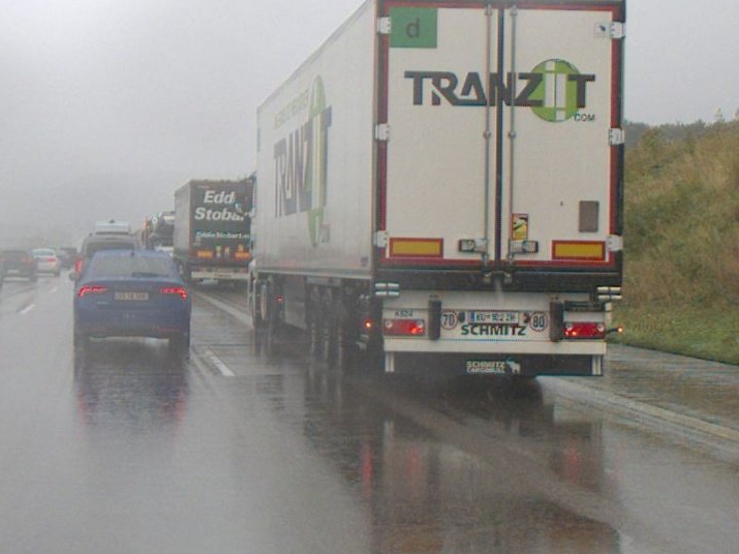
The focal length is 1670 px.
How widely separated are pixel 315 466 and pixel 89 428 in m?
7.52

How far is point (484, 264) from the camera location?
17.3 meters

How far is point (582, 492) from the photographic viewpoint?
35.3 feet

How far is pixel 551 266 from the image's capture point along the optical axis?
17409mm

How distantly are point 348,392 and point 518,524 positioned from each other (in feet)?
7.04

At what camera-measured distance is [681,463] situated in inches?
679

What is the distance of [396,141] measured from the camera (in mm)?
17172

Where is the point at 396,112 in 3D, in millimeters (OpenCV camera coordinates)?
(263, -1605, 17184)

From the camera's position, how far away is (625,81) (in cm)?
1754

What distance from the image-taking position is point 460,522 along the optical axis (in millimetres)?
17331

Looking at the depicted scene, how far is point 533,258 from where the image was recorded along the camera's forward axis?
57.1 feet

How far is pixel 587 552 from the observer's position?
17.5 metres

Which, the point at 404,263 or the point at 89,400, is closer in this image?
the point at 404,263

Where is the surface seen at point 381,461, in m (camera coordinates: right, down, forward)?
(0.11, 1.80, 17.22)

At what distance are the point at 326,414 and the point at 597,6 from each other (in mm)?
4844

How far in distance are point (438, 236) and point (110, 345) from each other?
801 centimetres

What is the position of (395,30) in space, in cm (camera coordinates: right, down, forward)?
(25, -239, 1710)

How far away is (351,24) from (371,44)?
2.36 metres

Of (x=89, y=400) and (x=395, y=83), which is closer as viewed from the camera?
(x=395, y=83)

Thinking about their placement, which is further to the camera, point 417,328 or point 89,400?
point 89,400

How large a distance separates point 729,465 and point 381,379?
3.53 metres
